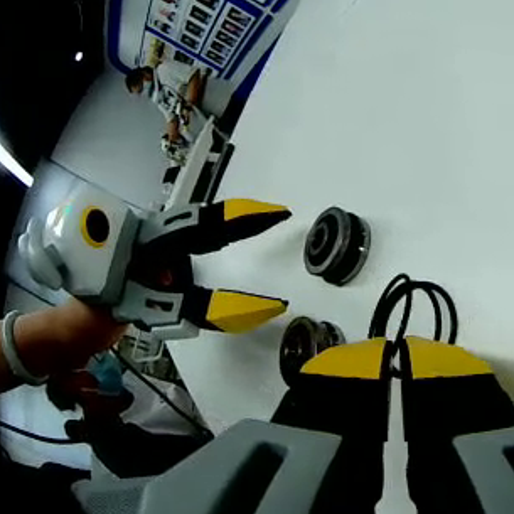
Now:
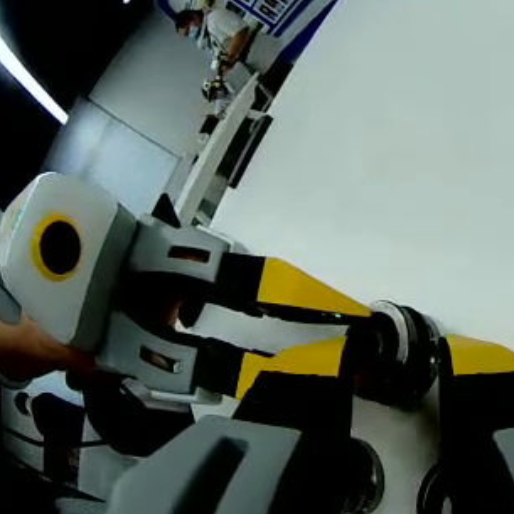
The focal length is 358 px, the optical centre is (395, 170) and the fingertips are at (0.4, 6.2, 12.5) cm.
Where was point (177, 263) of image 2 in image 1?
[171, 226]
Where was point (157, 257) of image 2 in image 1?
[157, 229]
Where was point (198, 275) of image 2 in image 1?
[185, 225]
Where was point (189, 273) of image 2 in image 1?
[180, 227]
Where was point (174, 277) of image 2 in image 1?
[170, 236]
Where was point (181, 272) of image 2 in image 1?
[174, 229]
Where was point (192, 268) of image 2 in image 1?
[181, 223]
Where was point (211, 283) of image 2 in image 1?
[195, 225]
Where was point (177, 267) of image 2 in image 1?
[171, 227]
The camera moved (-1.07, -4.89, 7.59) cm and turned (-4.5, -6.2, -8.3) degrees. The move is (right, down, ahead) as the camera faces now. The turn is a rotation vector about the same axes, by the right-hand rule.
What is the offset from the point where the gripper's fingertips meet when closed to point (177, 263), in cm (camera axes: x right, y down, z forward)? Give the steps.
Same point in image 1: (171, 226)
Lens distortion: too large to triangulate
Depth by eye ≈ 13.7 cm
Right of the camera ≈ -9.9 cm
Down from the camera ≈ 4.2 cm
From the fingertips = (right, down, depth) − fingertips = (-9.9, 4.2, 13.7) − (0.4, 6.2, 12.5) = (-10.3, -2.0, 1.2) cm
Is that point where the fingertips would close? no
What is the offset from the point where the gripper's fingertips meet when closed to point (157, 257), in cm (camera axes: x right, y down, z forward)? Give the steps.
Same point in image 1: (157, 229)
Lens distortion: too large to triangulate
Depth by eye ≈ 13.7 cm
Right of the camera ≈ -11.2 cm
Down from the camera ≈ 4.0 cm
From the fingertips = (right, down, depth) − fingertips = (-11.2, 4.0, 13.7) − (0.4, 6.2, 12.5) = (-11.6, -2.2, 1.2) cm
Is that point where the fingertips would close? no
